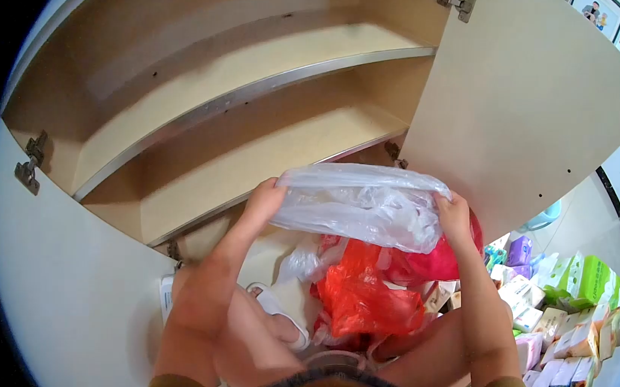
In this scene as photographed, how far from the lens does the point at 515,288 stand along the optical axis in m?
0.398

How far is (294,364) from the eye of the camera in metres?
0.371

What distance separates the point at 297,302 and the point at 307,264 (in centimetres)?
13.3

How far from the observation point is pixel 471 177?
43.8cm

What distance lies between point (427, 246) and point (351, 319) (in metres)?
0.274

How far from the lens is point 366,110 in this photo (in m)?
0.597

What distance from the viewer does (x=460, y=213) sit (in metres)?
0.345

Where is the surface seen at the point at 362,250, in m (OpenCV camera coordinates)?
(0.136, 0.150, 0.589)

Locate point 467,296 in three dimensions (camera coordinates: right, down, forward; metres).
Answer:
(0.257, 0.174, 0.292)

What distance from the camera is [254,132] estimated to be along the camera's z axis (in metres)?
0.675

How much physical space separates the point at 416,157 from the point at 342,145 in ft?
0.693

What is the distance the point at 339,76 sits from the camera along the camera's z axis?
0.642 meters

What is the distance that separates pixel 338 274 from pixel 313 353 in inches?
10.62

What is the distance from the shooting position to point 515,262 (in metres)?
0.568

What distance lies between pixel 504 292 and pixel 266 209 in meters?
0.636

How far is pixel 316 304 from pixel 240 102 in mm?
665

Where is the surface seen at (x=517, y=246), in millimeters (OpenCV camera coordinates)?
(785, 203, 604)

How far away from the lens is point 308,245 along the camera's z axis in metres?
0.733
